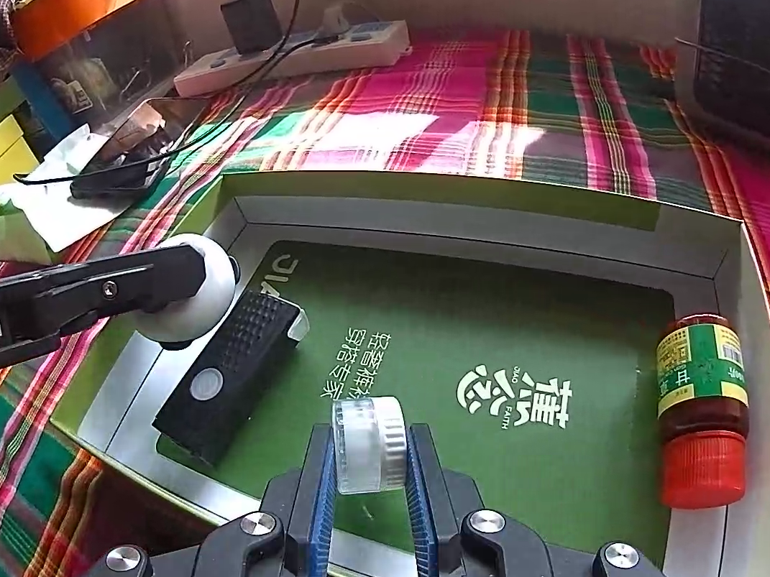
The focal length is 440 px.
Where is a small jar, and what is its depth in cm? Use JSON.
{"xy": [369, 446], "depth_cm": 11.5}
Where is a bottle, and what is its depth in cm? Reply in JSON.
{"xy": [703, 407], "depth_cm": 9.7}
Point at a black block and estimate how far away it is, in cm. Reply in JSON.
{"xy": [232, 378], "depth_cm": 14.7}
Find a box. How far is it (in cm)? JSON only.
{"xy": [441, 198], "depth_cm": 17.8}
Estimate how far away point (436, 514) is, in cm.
8.2
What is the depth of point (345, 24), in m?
0.367
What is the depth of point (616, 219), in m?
0.150
